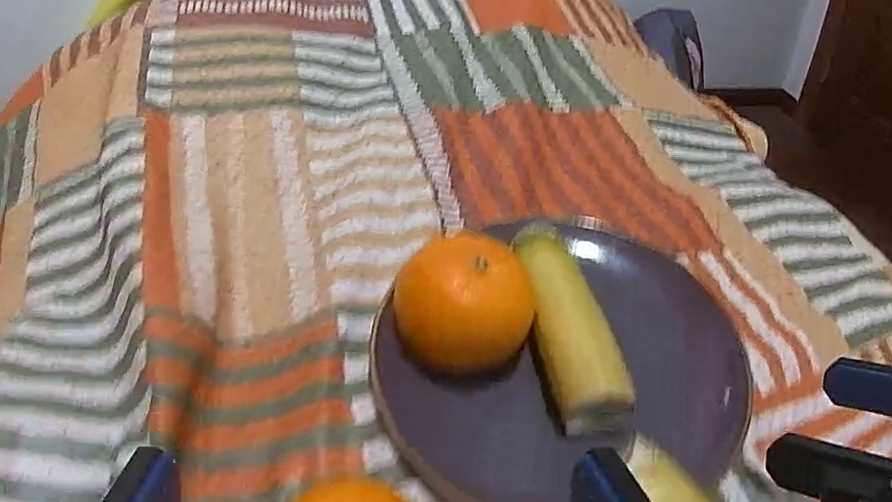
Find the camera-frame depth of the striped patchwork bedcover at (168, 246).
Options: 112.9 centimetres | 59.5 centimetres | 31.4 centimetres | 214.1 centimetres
31.4 centimetres
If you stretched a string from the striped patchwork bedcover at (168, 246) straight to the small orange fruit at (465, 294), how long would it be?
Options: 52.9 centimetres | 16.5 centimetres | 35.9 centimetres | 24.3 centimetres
16.5 centimetres
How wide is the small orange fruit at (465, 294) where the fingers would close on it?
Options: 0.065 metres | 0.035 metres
0.065 metres
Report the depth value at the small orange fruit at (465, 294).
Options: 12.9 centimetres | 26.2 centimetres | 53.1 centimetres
26.2 centimetres
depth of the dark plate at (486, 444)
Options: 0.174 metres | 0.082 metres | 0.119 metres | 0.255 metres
0.255 metres
